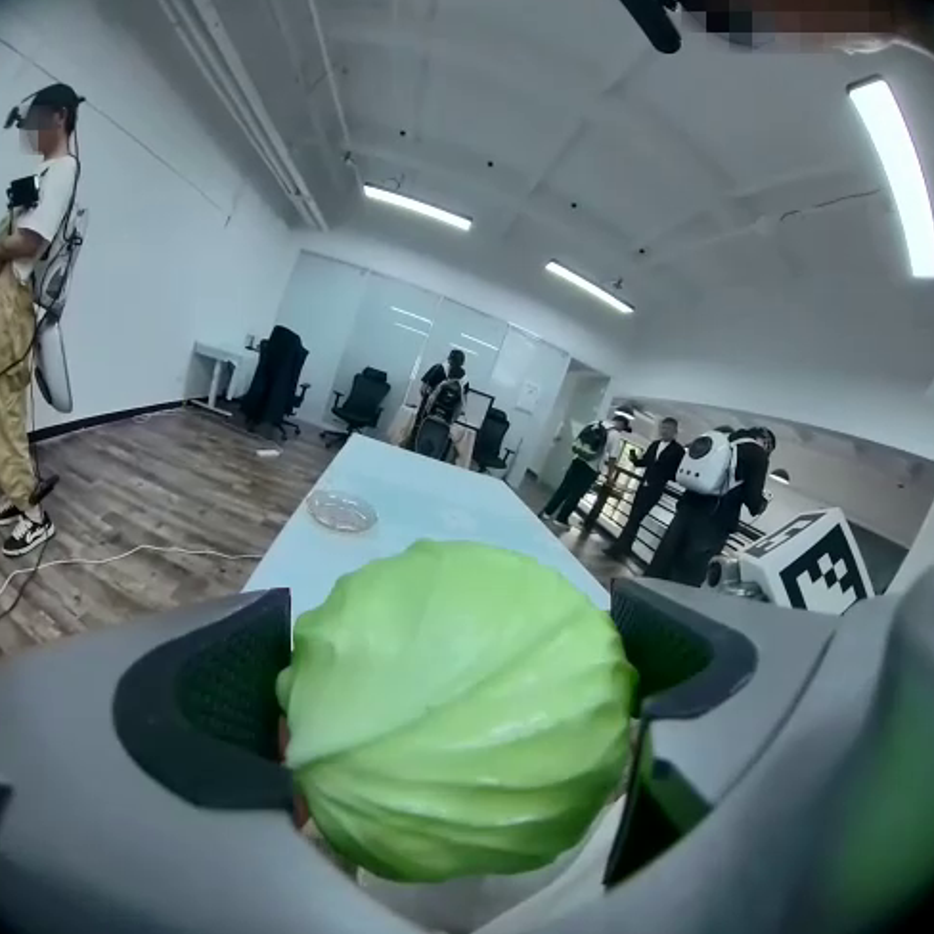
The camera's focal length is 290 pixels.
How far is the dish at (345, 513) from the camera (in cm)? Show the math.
Physical size ~ 15.9 cm
Opposite edges: (304, 503), (375, 519)
Apparent size = sqrt((375 - 304)**2 + (519 - 503)**2) = 73 px
Depth = focal length * physical size / apparent size = 290 * 15.9 / 73 = 63.2 cm
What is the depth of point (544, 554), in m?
0.791
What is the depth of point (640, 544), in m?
3.510
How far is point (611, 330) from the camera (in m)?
4.346
